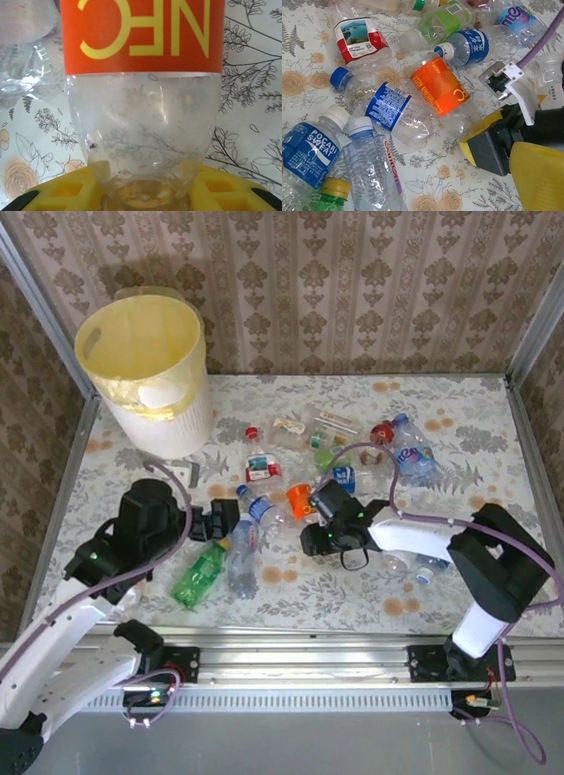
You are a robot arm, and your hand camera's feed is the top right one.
Q1. Break down the path from the hand to the green bottle at <333, 195> into its three gripper-frame parts. [centimeters] Digits only. Use signs: + is left and down and forward.
A1. (+6.1, +14.5, +8.5)

Q2. From the tips of the fingers, how far forward along the approach axis is the Pocari Sweat bottle at <309, 154>? [centimeters] Digits only.
A2. 10.0

Q3. What side-to-side motion aligns the claw with the Pocari Sweat bottle at <309, 154>? [centimeters] Digits only. Positive means left.
A3. +8.3

